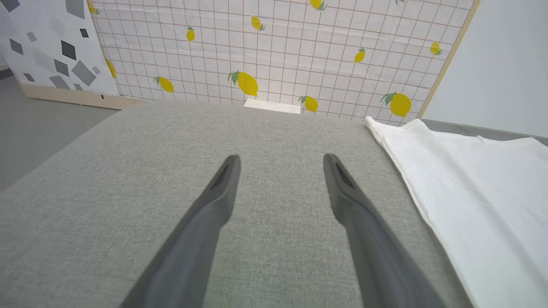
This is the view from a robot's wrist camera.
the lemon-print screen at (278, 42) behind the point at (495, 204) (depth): 52.1 centimeters
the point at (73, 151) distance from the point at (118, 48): 76.4 centimeters
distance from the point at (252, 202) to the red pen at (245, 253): No red pen visible
